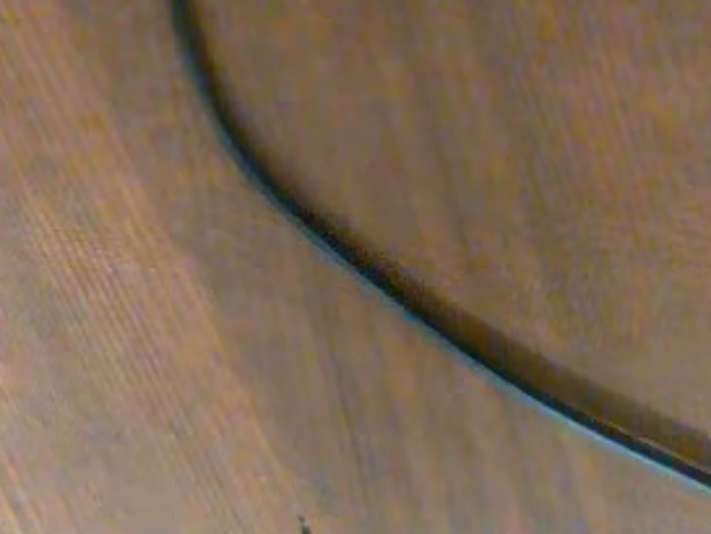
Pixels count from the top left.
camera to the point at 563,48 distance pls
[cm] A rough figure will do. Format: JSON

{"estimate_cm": 15}

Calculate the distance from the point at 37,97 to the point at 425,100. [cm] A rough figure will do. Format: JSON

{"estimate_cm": 7}

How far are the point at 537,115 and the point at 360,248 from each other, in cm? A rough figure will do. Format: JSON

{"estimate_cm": 4}

